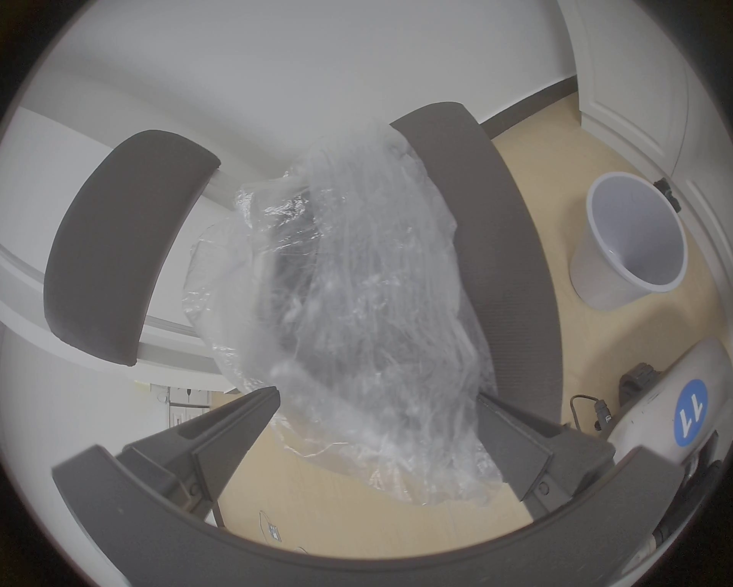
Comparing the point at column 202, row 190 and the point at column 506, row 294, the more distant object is the point at column 202, row 190.
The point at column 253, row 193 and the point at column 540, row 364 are 13 inches apart.
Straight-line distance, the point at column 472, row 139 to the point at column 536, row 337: 7 inches.
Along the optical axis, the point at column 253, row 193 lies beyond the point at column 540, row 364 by 6 inches.
